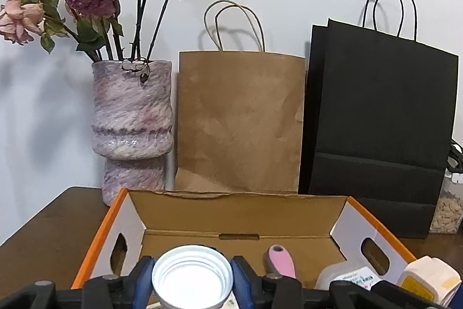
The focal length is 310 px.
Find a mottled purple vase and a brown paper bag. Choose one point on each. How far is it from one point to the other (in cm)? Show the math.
Mottled purple vase: at (131, 126), depth ≈ 43.8 cm
Brown paper bag: at (240, 104), depth ≈ 47.3 cm
Difference across the image ≈ 16.8 cm
Depth difference = 47.3 - 43.8 = 3.5 cm
Total distance = √(difference across the image² + depth difference²) = √(16.8² + 3.5²) = 17.2 cm
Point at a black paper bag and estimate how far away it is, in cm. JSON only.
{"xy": [381, 94], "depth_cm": 39.3}
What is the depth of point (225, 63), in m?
0.465
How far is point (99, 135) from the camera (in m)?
0.460
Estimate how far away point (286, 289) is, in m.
0.096
